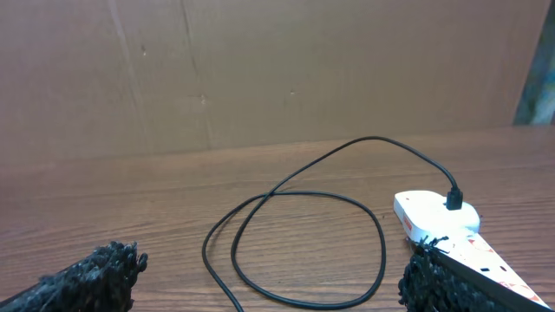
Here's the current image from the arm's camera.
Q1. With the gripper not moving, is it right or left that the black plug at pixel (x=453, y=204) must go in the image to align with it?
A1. Left.

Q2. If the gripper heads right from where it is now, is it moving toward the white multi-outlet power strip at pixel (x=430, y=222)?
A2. Yes.

